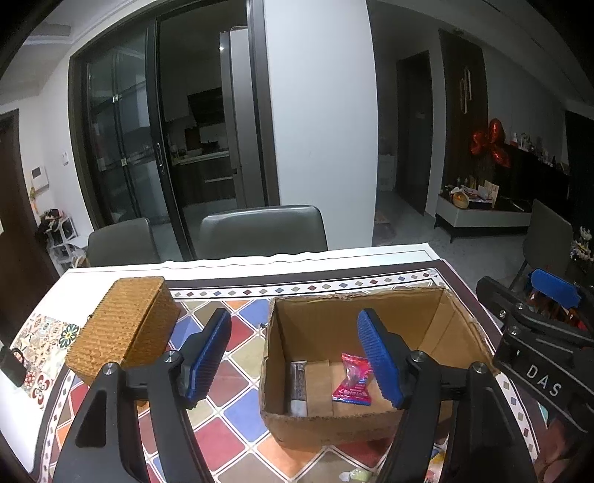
Find the distance between the cardboard box seen at 334,427 and the camera. [inches]
Answer:
6
Find the distance between the red packet seen at 353,379 and the camera. [inches]
Answer:
11
Find the distance between point 146,82 and the camera. [inches]
Answer:
36
